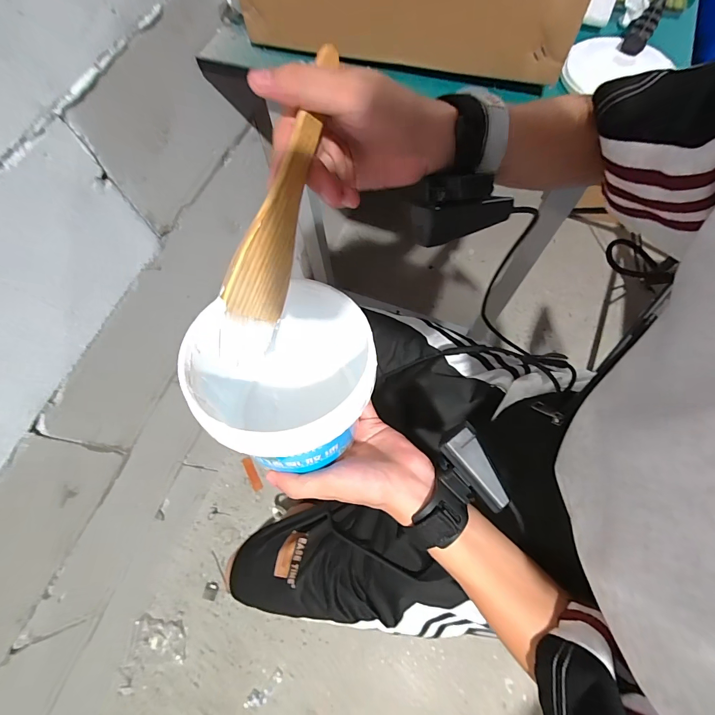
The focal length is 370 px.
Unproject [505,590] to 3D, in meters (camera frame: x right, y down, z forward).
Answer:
(0.113, 0.179, 0.281)

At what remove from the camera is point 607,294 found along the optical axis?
45.52 inches

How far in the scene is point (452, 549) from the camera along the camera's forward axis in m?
0.283

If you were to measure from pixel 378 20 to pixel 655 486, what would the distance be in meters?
0.516

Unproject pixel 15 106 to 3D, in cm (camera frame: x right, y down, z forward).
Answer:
(-31.7, -23.2, 34.0)

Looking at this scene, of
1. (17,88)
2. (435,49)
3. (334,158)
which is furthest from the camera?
(435,49)

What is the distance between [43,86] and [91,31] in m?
0.088

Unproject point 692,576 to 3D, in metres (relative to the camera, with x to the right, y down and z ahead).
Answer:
(0.164, 0.107, 0.180)

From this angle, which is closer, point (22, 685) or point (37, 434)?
point (37, 434)

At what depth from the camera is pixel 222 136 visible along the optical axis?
612 mm

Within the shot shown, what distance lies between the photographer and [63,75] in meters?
0.368

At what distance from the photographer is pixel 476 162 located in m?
0.271

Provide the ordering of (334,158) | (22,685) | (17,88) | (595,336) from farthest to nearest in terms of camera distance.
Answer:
(595,336) → (22,685) → (17,88) → (334,158)

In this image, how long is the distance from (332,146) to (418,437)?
36.9cm

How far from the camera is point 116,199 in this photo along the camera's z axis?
46.2 centimetres

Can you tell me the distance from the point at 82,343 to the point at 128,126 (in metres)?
0.279

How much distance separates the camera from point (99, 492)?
0.594m

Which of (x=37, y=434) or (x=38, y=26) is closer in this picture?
(x=38, y=26)

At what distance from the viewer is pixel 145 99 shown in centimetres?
45.9

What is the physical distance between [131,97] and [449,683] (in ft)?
3.830

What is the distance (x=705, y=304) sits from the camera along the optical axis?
218 mm

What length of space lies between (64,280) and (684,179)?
596mm

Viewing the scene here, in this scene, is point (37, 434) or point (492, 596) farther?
point (37, 434)
